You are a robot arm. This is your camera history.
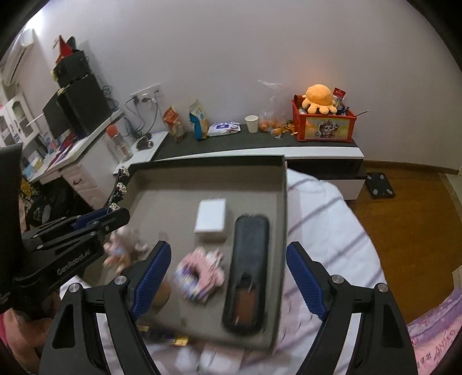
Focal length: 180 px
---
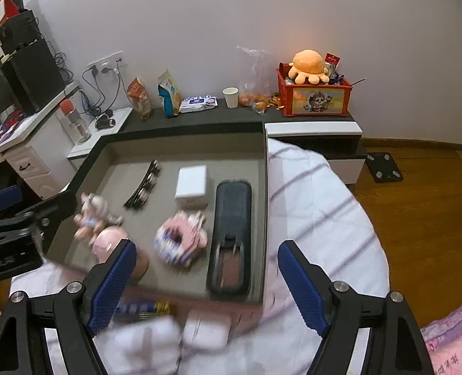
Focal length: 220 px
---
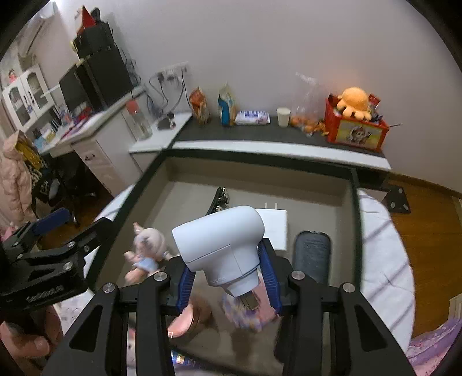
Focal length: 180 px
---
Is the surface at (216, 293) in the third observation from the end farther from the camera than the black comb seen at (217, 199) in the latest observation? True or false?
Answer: False.
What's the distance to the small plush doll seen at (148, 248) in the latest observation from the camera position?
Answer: 17.8 centimetres.
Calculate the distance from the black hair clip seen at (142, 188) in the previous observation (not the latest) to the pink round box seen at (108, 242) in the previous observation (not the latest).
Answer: 11.6 centimetres.
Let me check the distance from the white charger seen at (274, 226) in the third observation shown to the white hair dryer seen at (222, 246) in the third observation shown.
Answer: 11.6 centimetres.
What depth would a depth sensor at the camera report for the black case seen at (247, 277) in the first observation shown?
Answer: 18.0 centimetres.
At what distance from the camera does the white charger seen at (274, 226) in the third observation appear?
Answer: 19.0 centimetres.
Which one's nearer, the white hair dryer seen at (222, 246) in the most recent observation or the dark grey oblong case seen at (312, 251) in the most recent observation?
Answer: The white hair dryer.
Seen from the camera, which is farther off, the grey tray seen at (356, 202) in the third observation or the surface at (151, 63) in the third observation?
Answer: The surface at (151, 63) in the third observation.
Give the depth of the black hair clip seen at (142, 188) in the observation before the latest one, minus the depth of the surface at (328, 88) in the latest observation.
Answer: -41.0 centimetres.
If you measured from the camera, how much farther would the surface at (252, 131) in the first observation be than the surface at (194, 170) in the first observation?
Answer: 68.4 centimetres.
